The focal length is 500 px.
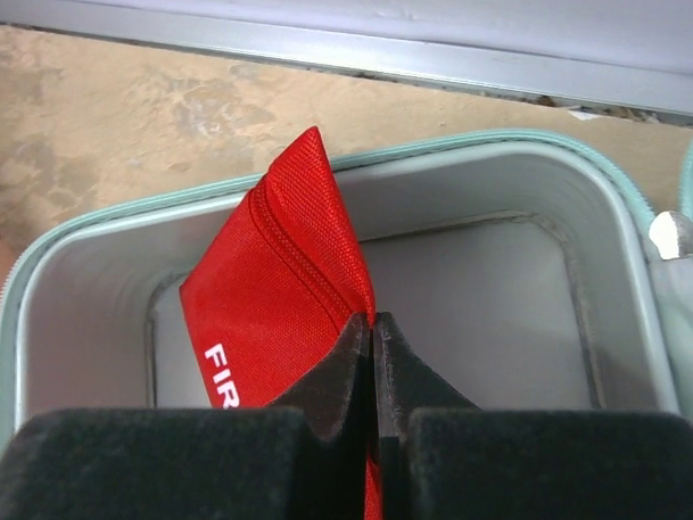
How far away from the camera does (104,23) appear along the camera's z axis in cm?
31.8

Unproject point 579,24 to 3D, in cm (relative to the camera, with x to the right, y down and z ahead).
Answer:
(11.4, -11.5, 23.5)

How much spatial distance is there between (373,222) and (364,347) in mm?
106

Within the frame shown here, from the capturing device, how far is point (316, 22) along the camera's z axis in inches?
10.59

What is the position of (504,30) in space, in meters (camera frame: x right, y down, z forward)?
(0.080, -0.115, 0.245)

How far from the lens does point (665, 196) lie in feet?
0.693

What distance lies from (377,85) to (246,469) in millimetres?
250

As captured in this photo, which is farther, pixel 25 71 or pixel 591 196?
pixel 25 71

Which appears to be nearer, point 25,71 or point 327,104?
point 327,104

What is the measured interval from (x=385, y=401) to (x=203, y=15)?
284mm

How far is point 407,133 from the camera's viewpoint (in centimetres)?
24.8

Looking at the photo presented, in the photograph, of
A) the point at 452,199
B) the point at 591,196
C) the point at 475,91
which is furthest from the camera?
the point at 475,91

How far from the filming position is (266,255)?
0.167m

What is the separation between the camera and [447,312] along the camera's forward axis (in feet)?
0.730

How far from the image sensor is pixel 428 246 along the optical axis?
9.06 inches

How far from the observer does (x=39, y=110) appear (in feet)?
1.053

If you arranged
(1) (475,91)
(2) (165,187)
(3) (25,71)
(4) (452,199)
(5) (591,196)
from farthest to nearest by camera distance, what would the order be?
(3) (25,71) → (2) (165,187) → (1) (475,91) → (4) (452,199) → (5) (591,196)

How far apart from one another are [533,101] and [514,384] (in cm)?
13.9

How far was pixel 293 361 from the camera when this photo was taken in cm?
16.8

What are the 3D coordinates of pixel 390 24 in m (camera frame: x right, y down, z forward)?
(0.023, -0.123, 0.258)

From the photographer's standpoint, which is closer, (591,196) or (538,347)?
(591,196)

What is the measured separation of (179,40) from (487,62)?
18.0cm

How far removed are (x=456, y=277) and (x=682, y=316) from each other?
0.337 feet
